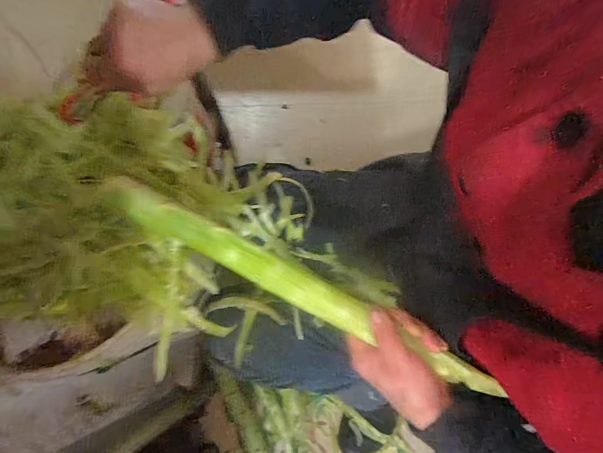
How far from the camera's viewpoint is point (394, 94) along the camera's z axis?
105.0 centimetres

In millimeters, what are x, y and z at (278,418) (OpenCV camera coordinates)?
(-51, 422, 734)

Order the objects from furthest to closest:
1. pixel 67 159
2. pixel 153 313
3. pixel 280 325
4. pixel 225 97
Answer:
pixel 225 97
pixel 280 325
pixel 67 159
pixel 153 313

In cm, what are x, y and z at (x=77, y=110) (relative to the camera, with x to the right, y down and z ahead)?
(-23.7, -12.3, 35.3)

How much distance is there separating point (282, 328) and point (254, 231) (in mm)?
139

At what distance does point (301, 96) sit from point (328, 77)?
0.115 m

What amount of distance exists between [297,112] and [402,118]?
32.9 centimetres

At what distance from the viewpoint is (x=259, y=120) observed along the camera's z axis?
995 millimetres

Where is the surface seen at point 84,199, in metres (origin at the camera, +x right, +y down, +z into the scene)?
(-0.235, -0.029, 0.361)

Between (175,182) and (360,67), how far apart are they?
0.886m

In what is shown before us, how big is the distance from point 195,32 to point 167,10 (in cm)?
3.7

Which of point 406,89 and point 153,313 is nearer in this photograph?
point 153,313

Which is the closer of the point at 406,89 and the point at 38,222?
the point at 38,222

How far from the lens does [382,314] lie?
326 mm

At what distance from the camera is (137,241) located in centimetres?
34.3

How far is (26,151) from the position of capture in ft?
1.199

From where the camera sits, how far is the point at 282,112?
100.7 cm

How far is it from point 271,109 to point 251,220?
0.659 metres

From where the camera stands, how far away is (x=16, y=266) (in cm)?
36.4

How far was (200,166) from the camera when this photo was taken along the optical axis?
385 millimetres

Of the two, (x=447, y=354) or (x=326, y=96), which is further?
(x=326, y=96)

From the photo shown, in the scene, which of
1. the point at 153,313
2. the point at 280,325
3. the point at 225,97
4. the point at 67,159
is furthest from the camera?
the point at 225,97

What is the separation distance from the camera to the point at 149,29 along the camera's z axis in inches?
12.42
